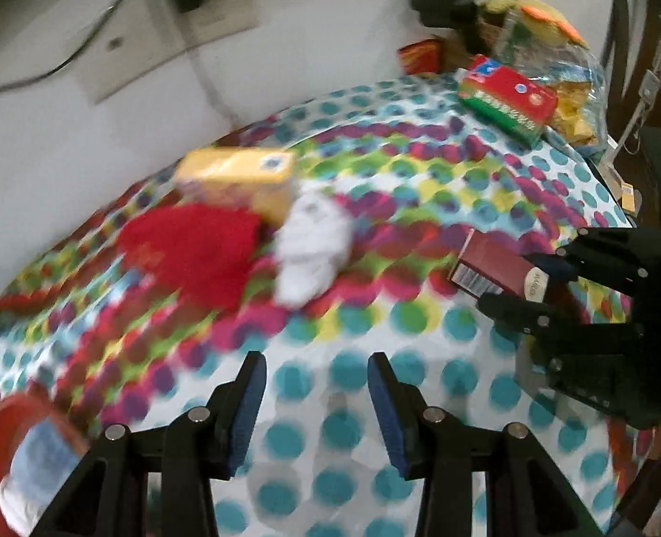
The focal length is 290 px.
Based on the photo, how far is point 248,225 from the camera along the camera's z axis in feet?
0.649

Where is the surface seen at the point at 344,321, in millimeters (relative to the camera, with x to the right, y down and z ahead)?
(9, 33, 178)

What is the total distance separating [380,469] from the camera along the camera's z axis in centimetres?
13.2

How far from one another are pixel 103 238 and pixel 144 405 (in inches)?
7.25

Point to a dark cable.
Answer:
[84, 43]

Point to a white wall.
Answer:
(60,143)

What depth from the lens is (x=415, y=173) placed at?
236 mm

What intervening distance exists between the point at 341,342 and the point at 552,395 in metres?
0.151

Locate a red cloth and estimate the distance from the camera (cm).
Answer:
(193, 252), 17.0 cm

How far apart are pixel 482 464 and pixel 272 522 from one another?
131 millimetres

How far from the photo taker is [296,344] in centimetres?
17.3

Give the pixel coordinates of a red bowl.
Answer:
[8, 432]

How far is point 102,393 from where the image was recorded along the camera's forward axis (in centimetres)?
15.8

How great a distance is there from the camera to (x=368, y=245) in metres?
0.203

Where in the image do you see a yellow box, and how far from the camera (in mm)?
(240,176), 176 mm

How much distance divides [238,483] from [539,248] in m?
0.262

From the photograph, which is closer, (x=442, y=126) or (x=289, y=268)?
(x=289, y=268)

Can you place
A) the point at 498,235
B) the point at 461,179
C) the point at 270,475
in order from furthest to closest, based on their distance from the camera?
1. the point at 461,179
2. the point at 498,235
3. the point at 270,475

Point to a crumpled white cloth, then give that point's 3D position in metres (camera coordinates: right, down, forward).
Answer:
(314,247), at (-0.009, -0.012, 0.167)

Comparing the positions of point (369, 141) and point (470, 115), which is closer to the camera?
point (369, 141)

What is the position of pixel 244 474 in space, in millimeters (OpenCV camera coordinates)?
(-49, 120, 134)

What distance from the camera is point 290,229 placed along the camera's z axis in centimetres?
17.4

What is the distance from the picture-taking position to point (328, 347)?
170 mm
